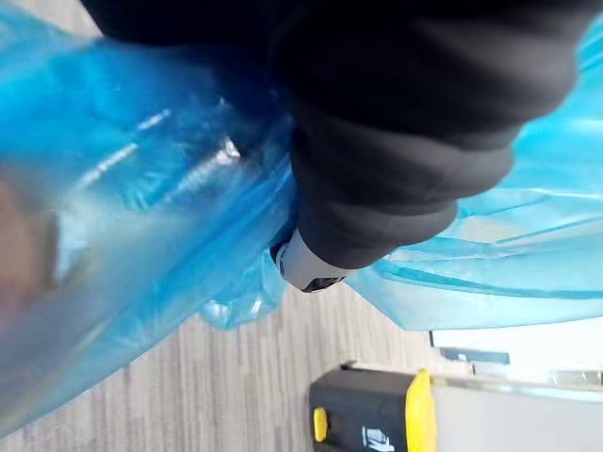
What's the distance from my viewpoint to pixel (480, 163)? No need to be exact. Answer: 84 mm
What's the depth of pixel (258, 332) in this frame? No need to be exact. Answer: 923 mm
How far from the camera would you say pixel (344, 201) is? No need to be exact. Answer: 96 mm
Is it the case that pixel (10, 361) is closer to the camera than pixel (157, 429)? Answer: Yes
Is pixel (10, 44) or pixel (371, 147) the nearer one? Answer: Pixel (371, 147)
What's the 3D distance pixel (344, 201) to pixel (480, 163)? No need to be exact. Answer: 42 mm
